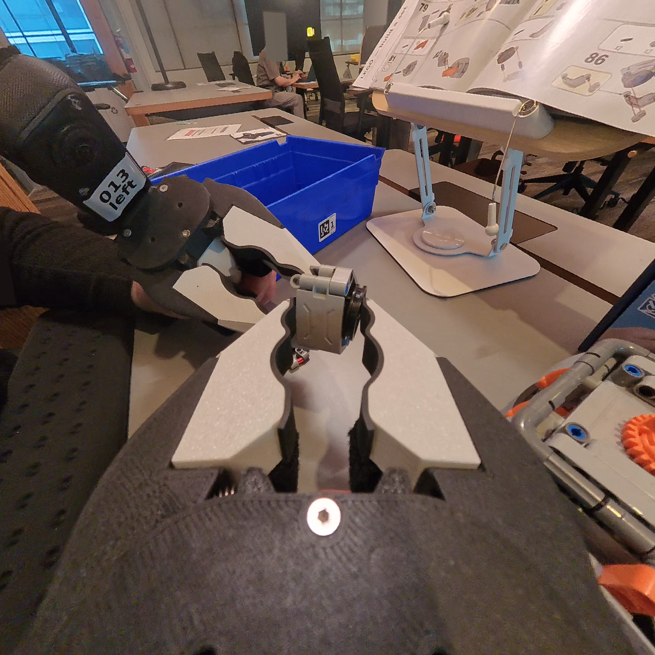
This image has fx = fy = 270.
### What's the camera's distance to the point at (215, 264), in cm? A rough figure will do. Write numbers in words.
twenty centimetres

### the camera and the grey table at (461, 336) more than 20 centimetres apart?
yes

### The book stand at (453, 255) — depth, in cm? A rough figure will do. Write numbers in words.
thirty-nine centimetres

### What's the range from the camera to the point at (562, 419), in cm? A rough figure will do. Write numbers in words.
eleven centimetres

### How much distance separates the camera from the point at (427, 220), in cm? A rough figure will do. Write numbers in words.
forty-five centimetres

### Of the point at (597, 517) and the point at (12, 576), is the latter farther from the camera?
yes

